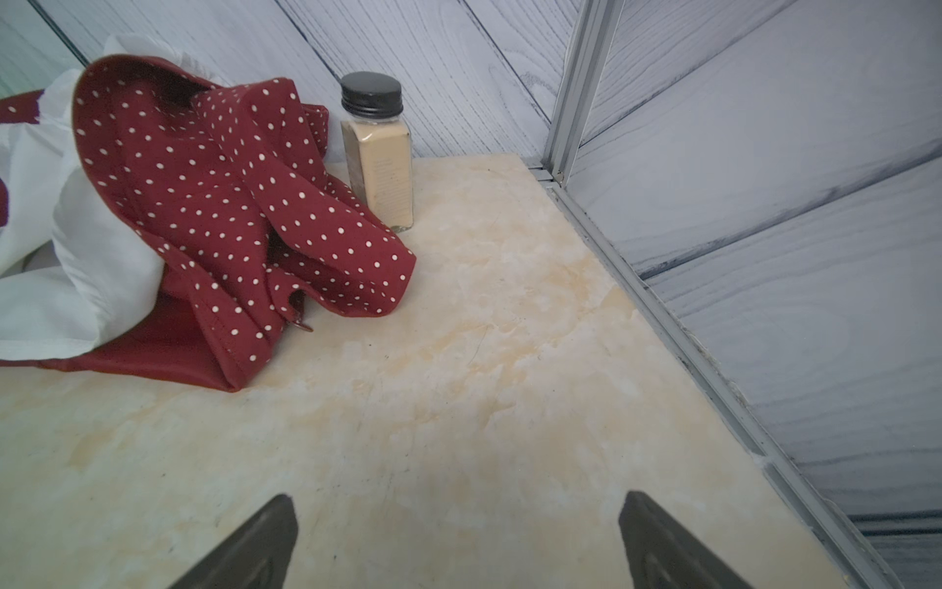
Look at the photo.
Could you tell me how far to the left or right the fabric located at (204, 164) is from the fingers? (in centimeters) 16.2 centimeters to the left.
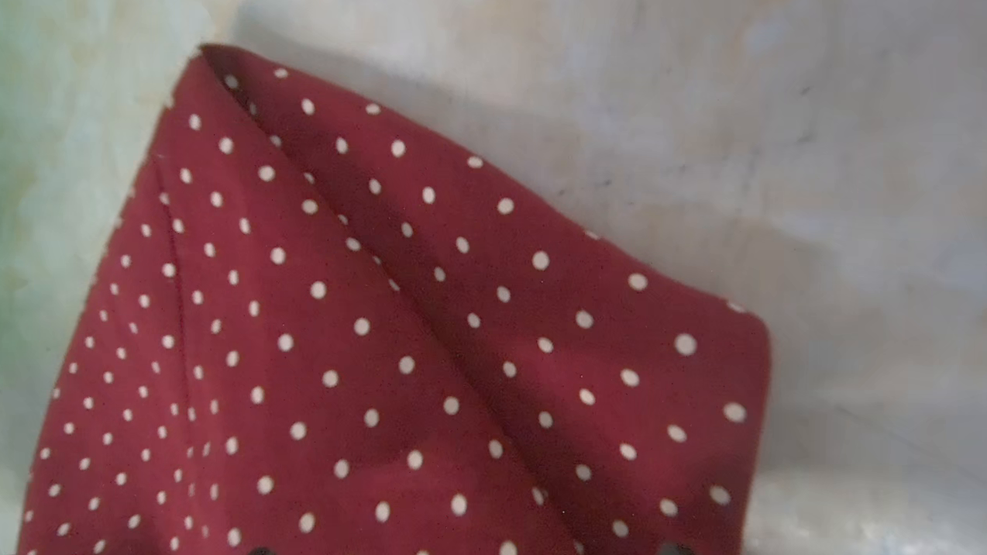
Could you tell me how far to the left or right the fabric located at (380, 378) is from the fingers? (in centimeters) 2.4 centimeters to the left.
